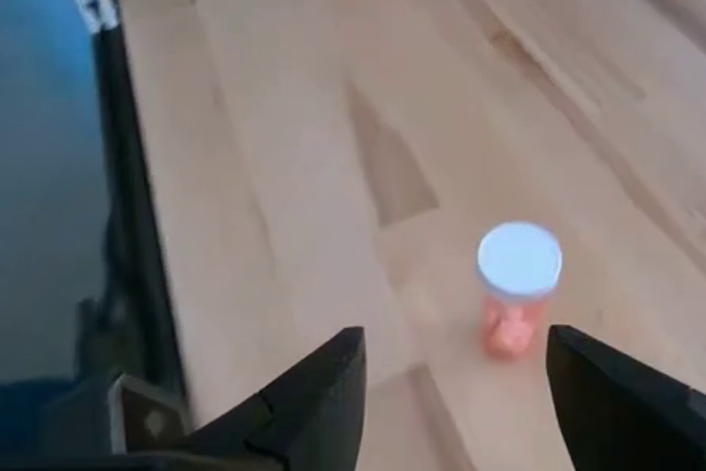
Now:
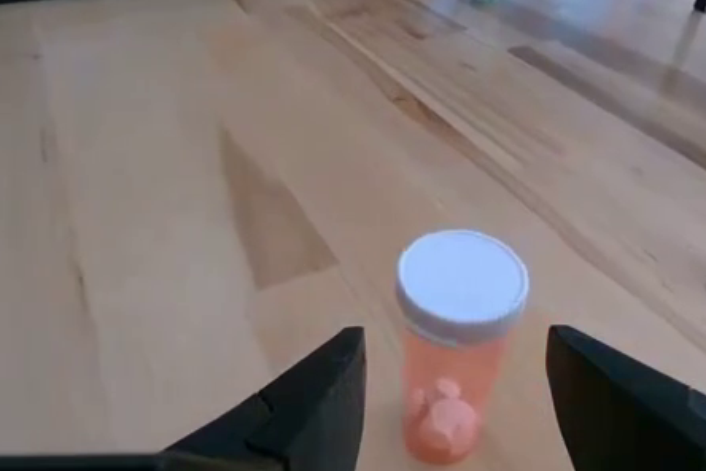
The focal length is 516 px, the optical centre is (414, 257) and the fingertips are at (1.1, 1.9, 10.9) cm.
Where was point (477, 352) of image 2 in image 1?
[526, 305]
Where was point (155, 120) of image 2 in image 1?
[293, 69]
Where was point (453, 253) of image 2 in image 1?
[515, 241]
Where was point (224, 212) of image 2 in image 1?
[354, 159]
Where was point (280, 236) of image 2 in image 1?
[397, 179]
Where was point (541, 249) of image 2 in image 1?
[603, 198]
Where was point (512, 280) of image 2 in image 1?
[550, 261]
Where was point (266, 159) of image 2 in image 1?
[384, 108]
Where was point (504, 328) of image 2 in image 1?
[541, 297]
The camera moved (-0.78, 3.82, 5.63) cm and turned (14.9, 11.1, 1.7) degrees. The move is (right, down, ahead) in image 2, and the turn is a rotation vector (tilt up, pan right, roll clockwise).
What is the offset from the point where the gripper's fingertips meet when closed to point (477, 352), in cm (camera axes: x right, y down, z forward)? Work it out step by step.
Match in image 1: (526, 305)
Lens distortion: small
Without the rotation = (526, 305) rotated by (-14.9, -11.1, -1.7) degrees = (431, 442)
Shift in y = 442 - 352 = 90 px
Pixels from centre = 442 - 257 = 185 px
Depth = (focal length * move down - pixels from centre * move ahead) / shift = (516 * 3.82 - 185 * 5.63) / 90 = (1971.12 - 1041.55) / 90 = 929.57 / 90 = 10.3 cm
Right of the camera = (x - centre x) * depth / focal length = (477 - 414) * 10.3 / 516 = 1.3 cm
Down from the camera = (y - centre y) * depth / focal length = (352 - 257) * 10.3 / 516 = 1.9 cm
From the fingertips = (right, down, depth) - fingertips = (1.3, 1.9, 10.3) - (1.1, 1.9, 10.9) = (0.2, 0.0, -0.6) cm
Would the fingertips close on that exact spot? yes
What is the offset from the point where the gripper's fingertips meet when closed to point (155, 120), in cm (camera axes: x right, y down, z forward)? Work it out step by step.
Match in image 1: (293, 69)
Lens distortion: small
Without the rotation = (293, 69) rotated by (-14.9, -11.1, -1.7) degrees = (188, 209)
Shift in y = 209 - 120 = 89 px
Pixels from centre = 209 - 257 = -48 px
Depth = (focal length * move down - pixels from centre * move ahead) / shift = (516 * 3.82 - (-48) * 5.63) / 89 = (1971.12 - (-270.24)) / 89 = 2241.36 / 89 = 25.2 cm
Right of the camera: about -12.8 cm
Down from the camera: about -6.8 cm
From the fingertips = (right, down, depth) - fingertips = (-12.8, -6.8, 25.2) - (1.1, 1.9, 10.9) = (-13.9, -8.7, 14.3) cm
Would the fingertips close on that exact spot? no
